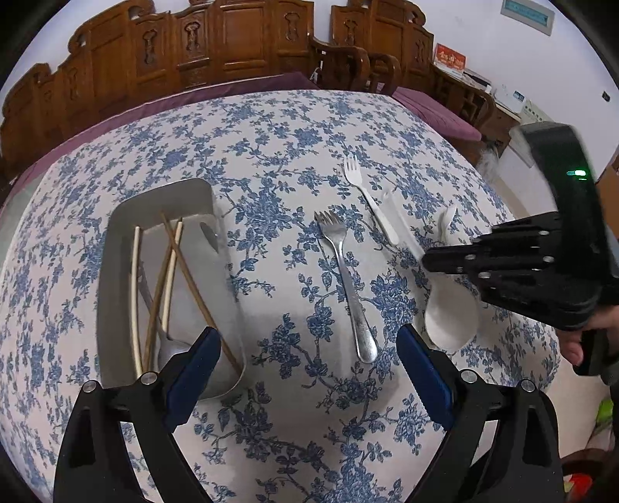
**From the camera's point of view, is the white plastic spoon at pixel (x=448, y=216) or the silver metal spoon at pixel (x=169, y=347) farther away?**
the white plastic spoon

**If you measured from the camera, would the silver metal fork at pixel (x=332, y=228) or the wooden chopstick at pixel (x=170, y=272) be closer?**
the wooden chopstick

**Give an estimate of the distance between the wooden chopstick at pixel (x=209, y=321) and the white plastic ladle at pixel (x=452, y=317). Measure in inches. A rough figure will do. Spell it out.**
nine inches

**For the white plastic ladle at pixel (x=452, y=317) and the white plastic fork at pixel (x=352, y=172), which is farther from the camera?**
the white plastic fork

